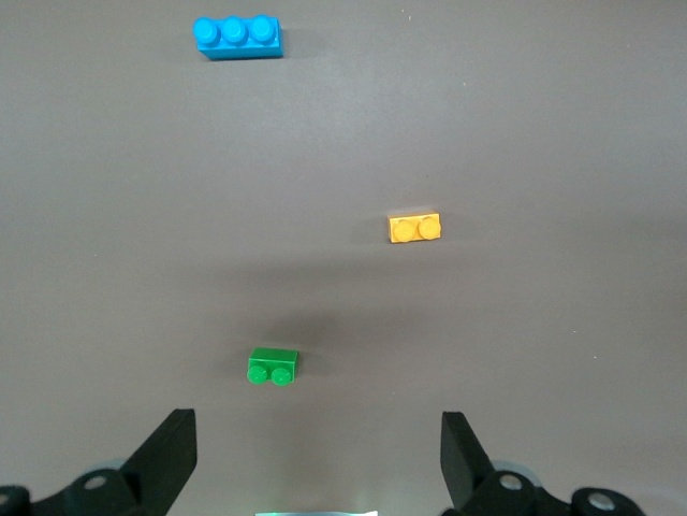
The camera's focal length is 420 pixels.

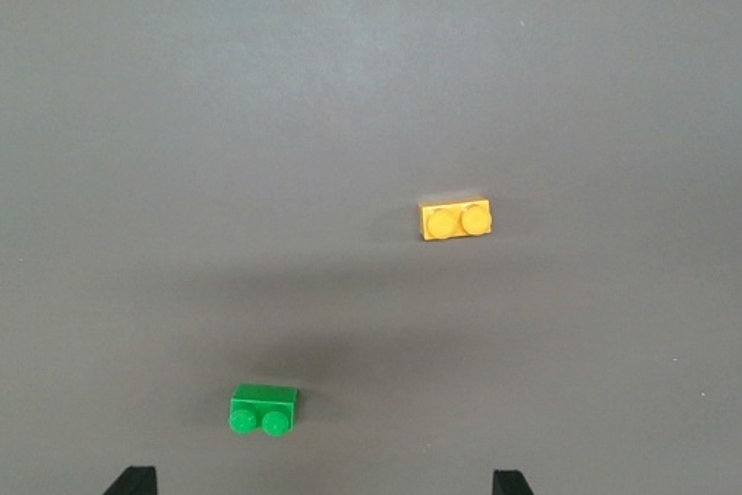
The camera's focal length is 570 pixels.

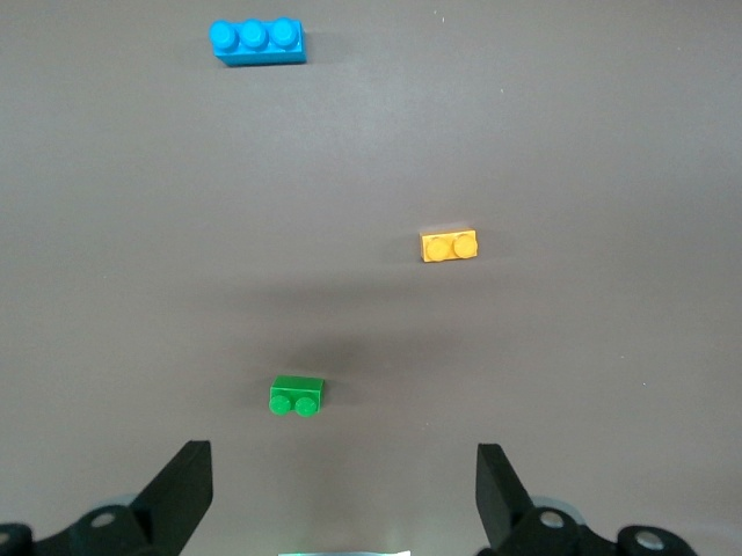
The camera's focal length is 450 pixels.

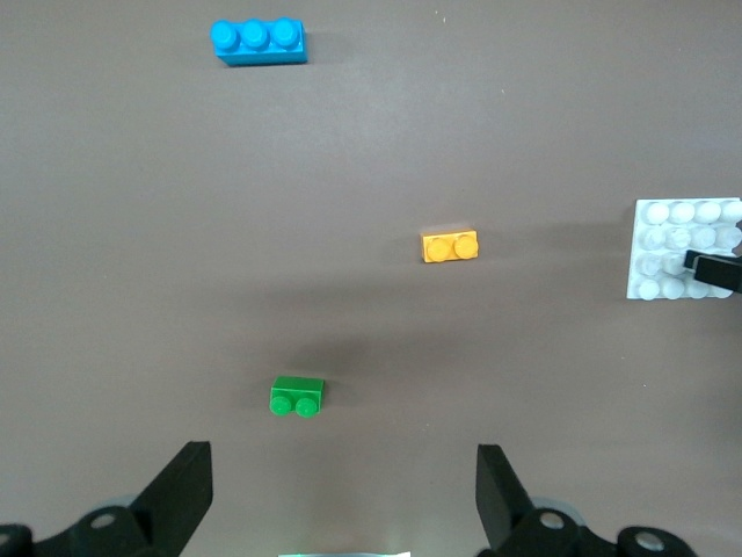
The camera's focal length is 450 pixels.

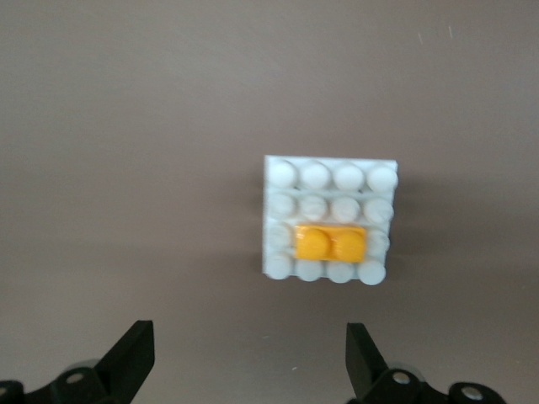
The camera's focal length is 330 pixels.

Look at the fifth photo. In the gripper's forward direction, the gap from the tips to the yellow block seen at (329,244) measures 136 mm.
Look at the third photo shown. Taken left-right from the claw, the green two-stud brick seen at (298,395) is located 86 mm to the left.
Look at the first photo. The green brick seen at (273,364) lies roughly 420 mm from the fingertips.
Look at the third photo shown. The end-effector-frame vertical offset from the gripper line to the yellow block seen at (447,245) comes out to 73 mm up.
